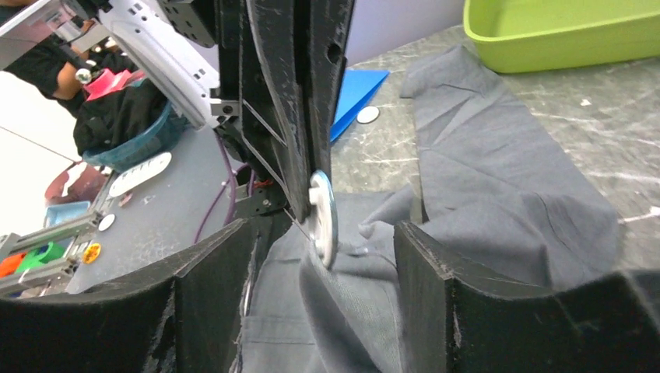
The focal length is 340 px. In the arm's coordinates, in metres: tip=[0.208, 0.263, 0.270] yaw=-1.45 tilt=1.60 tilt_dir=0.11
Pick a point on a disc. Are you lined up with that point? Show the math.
Disc: pixel (323, 218)
Going straight down, the gripper lands at: (323, 227)
Error right in the image ~ 0.002 m
Error up in the image ~ 0.001 m
Image right, in the arm's axes = (cos(yaw), sin(yaw)) = (cos(-1.45), sin(-1.45)) = (0.121, -0.993)
Image up, in the arm's axes = (-sin(yaw), cos(yaw)) = (0.993, 0.121)
Move = error right * image right + error up * image up = 0.002 * (0.121, -0.993) + 0.001 * (0.993, 0.121) = (0.001, -0.002) m
New position = tip + move = (0.208, 0.263) + (0.001, -0.002) = (0.209, 0.261) m
Distance to move = sqrt(0.001**2 + (-0.002)**2) = 0.002 m
Lined up (within 0.02 m)? 0.002 < 0.02, so yes
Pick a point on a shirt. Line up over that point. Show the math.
Shirt: pixel (498, 187)
Going straight down, the gripper lands at: (323, 227)
Error right in the image ~ 0.120 m
Error up in the image ~ 0.192 m
Image right, in the arm's axes = (cos(yaw), sin(yaw)) = (cos(-1.45), sin(-1.45)) = (0.121, -0.993)
Image up, in the arm's axes = (-sin(yaw), cos(yaw)) = (0.993, 0.121)
Move = error right * image right + error up * image up = 0.120 * (0.121, -0.993) + 0.192 * (0.993, 0.121) = (0.205, -0.096) m
New position = tip + move = (0.208, 0.263) + (0.205, -0.096) = (0.413, 0.167) m
Distance to move = sqrt(0.205**2 + (-0.096)**2) = 0.226 m
Lined up before the move (within 0.02 m)? 0.226 >= 0.02, so no
